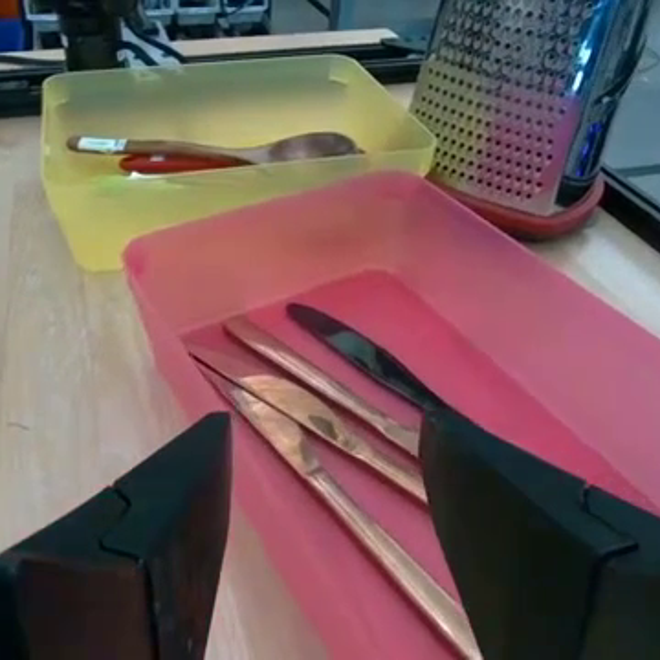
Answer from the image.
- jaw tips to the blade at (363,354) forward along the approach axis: 21.2cm
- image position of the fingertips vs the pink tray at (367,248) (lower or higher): lower
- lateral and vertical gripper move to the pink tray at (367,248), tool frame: 5.4cm to the right, 2.8cm down
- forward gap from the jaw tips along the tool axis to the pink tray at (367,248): 28.3cm
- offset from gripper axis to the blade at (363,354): 4.3cm to the right, 7.2cm down
